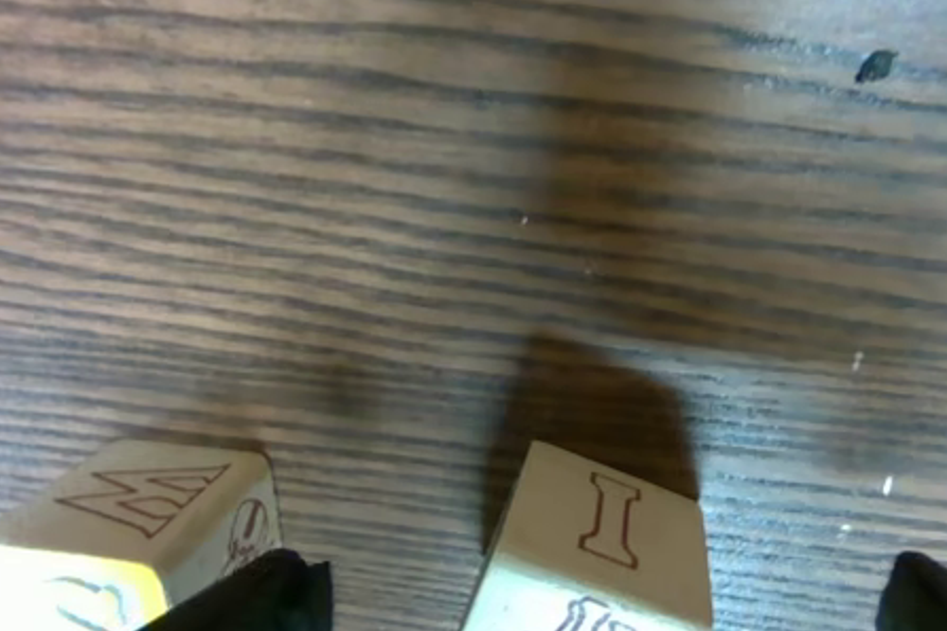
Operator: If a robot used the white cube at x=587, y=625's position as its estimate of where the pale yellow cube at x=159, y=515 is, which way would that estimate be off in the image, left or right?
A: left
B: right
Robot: B
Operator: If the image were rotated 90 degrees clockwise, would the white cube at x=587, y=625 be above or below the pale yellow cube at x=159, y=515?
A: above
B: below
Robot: B
